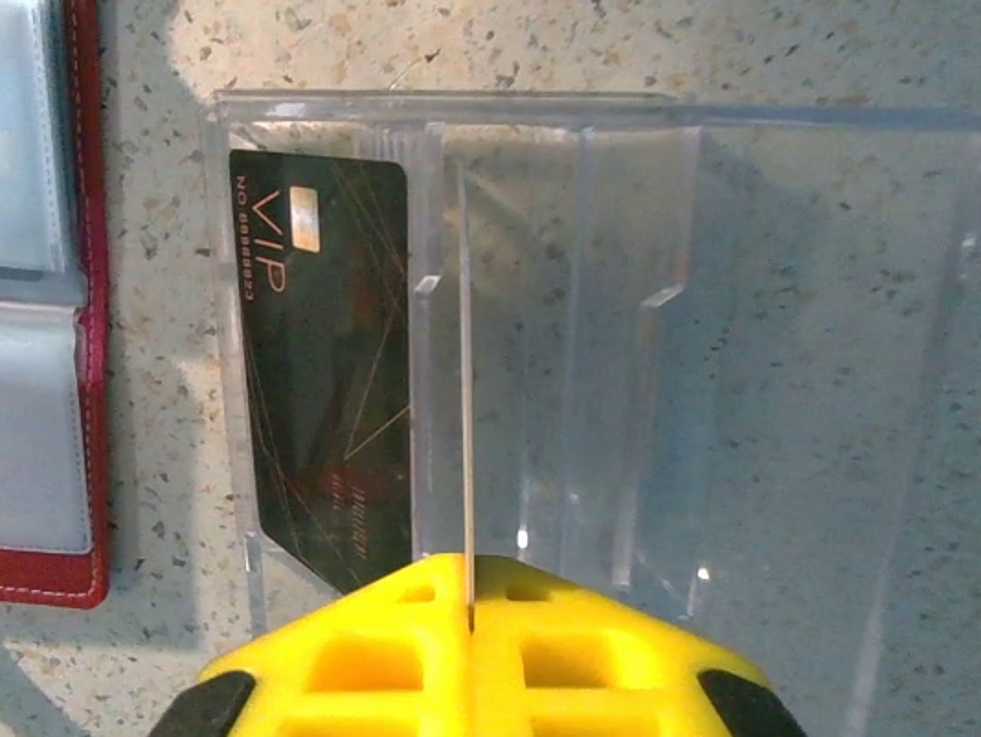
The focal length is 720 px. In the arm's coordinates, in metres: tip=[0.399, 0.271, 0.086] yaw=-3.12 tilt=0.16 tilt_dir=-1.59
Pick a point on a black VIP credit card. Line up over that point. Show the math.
Black VIP credit card: at (322, 375)
Where the gripper would land: (468, 390)
Error right in the image ≈ -0.026 m
Error up in the image ≈ 0.016 m
Image right, in the arm's axes = (cos(yaw), sin(yaw)) = (cos(-3.12), sin(-3.12)) = (-1.000, -0.022)
Image up, in the arm's axes = (-sin(yaw), cos(yaw)) = (0.022, -1.000)
Move = error right · image right + error up · image up = -0.026 · (-1.000, -0.022) + 0.016 · (0.022, -1.000) = (0.026, -0.015) m
Goal = tip + move = (0.399, 0.271) + (0.026, -0.015) = (0.425, 0.256) m
Distance to move = √(0.026² + (-0.015)²) = 0.030 m
Already lined up (within 0.02 m)? 0.030 ≥ 0.02, so no
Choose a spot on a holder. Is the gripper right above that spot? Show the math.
Holder: at (79, 245)
Where the gripper would land: (468, 390)
Error right in the image ≈ -0.081 m
Error up in the image ≈ 0.035 m
Image right, in the arm's axes = (cos(yaw), sin(yaw)) = (cos(-3.12), sin(-3.12)) = (-1.000, -0.022)
Image up, in the arm's axes = (-sin(yaw), cos(yaw)) = (0.022, -1.000)
Move = error right · image right + error up · image up = -0.081 · (-1.000, -0.022) + 0.035 · (0.022, -1.000) = (0.082, -0.033) m
Goal = tip + move = (0.399, 0.271) + (0.082, -0.033) = (0.481, 0.238) m
Distance to move = √(0.082² + (-0.033)²) = 0.088 m
Lined up (within 0.02 m)? 0.088 ≥ 0.02, so no
